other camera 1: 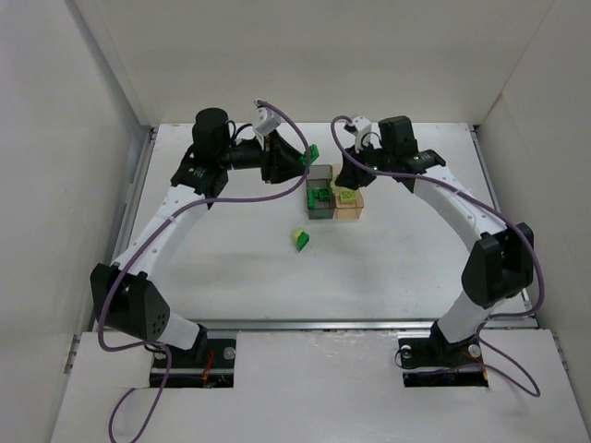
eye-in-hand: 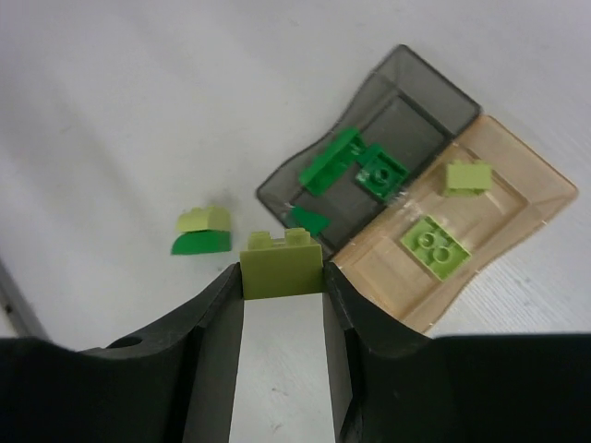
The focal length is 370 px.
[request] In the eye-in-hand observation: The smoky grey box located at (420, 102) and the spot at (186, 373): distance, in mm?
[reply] 307
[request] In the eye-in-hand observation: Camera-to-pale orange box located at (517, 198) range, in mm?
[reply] 299
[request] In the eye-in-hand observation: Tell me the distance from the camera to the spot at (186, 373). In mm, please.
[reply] 70
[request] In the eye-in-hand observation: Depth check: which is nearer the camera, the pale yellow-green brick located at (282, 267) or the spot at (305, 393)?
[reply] pale yellow-green brick located at (282, 267)
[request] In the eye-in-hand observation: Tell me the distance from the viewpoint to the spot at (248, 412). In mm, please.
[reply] 343
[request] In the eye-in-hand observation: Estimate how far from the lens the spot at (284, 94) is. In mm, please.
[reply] 356
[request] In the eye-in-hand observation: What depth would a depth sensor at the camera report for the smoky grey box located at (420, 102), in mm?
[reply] 315
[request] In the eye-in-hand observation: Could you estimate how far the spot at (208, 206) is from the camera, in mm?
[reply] 367
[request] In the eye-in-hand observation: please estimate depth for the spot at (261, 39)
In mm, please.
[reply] 366
